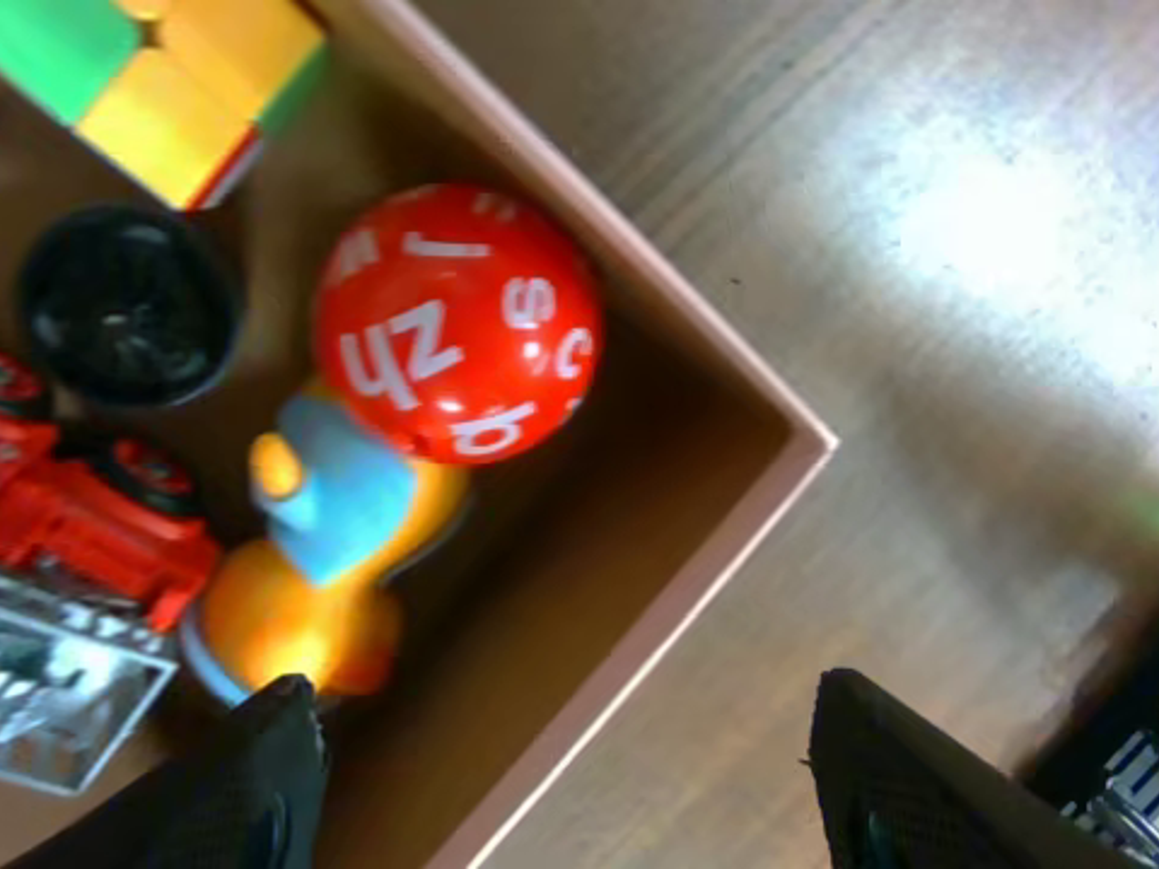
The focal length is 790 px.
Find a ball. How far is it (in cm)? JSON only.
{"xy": [457, 300], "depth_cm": 15.2}
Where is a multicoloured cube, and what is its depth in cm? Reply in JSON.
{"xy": [172, 76], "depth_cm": 15.8}
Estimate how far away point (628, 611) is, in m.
0.17
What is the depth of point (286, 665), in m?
0.20
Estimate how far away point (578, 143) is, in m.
0.23
